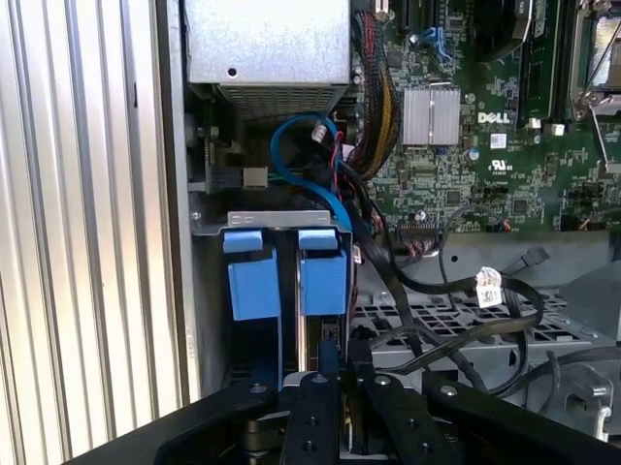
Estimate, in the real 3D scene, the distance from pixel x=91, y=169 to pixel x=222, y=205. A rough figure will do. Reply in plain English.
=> The estimated distance from pixel x=222, y=205 to pixel x=91, y=169 is 17 cm.
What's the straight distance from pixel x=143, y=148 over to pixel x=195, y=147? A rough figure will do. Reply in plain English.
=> Between pixel x=143, y=148 and pixel x=195, y=147, the distance is 16 cm.
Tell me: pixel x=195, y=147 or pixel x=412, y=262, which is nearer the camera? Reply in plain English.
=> Looking at pixel x=195, y=147 and pixel x=412, y=262, what sits nearer the lens is pixel x=195, y=147.
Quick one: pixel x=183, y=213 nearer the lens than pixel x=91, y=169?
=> yes
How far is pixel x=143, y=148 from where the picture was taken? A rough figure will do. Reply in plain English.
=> The depth of pixel x=143, y=148 is 30 cm.
